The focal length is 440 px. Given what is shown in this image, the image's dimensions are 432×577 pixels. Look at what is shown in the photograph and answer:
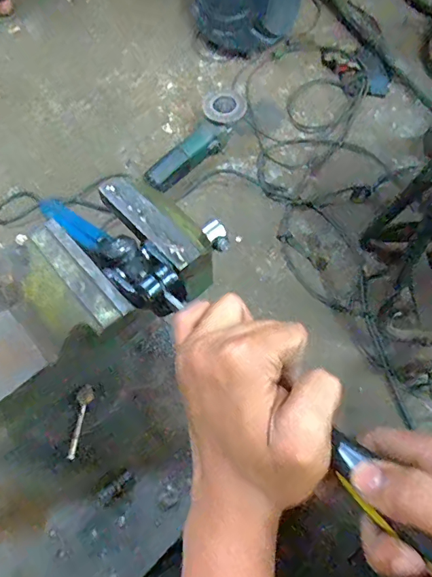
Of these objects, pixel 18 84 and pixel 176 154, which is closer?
pixel 176 154

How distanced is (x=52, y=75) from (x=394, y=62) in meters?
0.889

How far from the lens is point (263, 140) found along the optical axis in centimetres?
102.4

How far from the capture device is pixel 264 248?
0.918 m

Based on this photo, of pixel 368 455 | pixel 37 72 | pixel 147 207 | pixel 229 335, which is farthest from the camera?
pixel 37 72

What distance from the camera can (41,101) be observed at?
107.9 cm

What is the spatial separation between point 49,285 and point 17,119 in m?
0.926

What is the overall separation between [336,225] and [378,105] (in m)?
0.365

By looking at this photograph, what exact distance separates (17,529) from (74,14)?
1284 mm

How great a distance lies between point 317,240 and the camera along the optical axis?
0.926 meters

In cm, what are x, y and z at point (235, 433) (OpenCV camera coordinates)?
(1.0, 7.2, 21.5)

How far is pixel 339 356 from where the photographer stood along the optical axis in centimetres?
82.5

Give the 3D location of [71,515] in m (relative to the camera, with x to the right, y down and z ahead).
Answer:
(-0.126, 0.197, 0.380)

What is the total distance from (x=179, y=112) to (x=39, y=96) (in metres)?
0.355

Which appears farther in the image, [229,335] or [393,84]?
[393,84]

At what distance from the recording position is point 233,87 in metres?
1.098

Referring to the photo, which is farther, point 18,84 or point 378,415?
point 18,84

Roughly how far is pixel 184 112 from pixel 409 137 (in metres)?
0.545

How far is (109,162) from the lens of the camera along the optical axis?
3.252 ft

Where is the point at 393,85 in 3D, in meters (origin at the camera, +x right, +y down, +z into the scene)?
(0.437, -0.499, 1.072)

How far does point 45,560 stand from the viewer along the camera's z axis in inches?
14.37

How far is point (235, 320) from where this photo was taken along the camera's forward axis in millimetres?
261

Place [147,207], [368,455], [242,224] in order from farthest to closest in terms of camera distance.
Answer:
[242,224], [147,207], [368,455]
